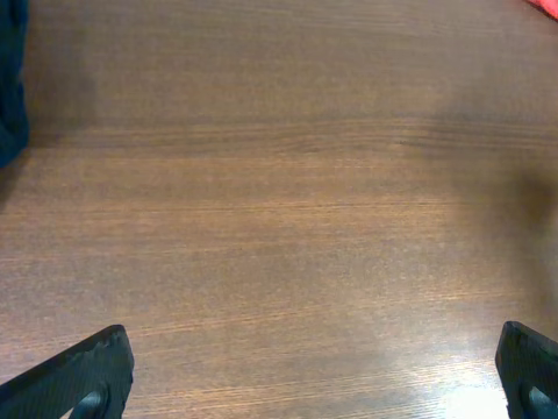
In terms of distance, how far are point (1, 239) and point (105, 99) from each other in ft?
0.526

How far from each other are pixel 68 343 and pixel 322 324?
21.7 centimetres

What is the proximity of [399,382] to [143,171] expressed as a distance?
31.8 centimetres

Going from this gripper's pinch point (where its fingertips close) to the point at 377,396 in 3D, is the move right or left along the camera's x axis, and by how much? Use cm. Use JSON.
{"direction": "right", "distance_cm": 8.2}

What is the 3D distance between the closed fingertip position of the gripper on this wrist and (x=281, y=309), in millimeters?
267

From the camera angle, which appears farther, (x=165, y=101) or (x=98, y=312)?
(x=165, y=101)

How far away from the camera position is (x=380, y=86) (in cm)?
44.5

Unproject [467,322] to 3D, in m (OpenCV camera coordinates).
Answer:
(0.193, 0.116, 0.367)

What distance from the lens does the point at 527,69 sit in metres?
0.481

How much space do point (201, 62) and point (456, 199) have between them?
1.063 feet

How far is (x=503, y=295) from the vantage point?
380 millimetres

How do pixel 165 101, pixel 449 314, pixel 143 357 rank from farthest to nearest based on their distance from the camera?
pixel 165 101, pixel 449 314, pixel 143 357

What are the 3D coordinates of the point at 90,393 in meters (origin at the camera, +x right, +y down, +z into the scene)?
(-0.040, 0.039, 0.084)

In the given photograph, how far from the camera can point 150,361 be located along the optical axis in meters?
0.332

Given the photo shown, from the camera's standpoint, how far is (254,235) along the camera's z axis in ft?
1.227

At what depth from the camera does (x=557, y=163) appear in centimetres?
43.9

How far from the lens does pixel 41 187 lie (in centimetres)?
36.9

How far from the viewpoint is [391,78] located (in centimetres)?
45.1

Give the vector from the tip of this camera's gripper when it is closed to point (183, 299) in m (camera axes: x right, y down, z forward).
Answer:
(-0.094, 0.047, 0.255)

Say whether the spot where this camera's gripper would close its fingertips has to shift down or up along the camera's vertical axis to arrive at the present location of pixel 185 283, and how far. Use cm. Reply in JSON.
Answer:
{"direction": "down", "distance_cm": 3.3}

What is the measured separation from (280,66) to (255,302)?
265 millimetres

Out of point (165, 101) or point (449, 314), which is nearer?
point (449, 314)

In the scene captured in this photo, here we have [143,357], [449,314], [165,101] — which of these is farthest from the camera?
[165,101]

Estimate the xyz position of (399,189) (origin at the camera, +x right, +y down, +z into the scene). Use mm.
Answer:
(133, -22, 405)

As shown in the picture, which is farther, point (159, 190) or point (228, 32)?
point (228, 32)

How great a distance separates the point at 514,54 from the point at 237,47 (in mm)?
375

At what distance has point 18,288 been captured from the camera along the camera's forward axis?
13.41 inches
